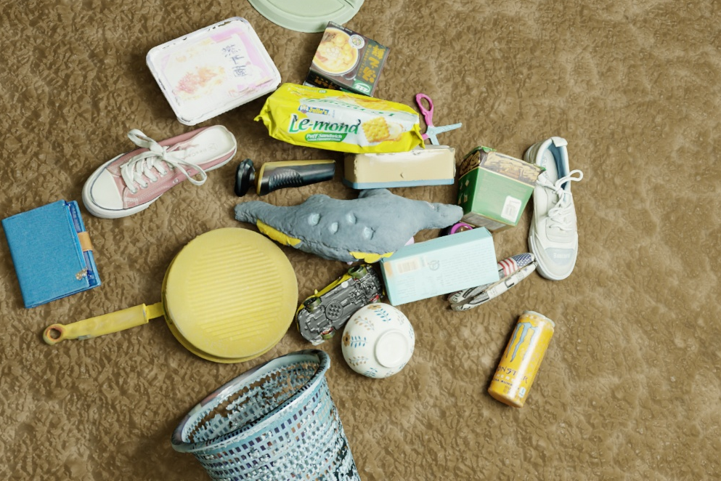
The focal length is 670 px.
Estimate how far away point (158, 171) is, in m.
0.93
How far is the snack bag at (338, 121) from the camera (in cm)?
101.1
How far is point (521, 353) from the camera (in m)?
1.03
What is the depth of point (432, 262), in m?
0.99
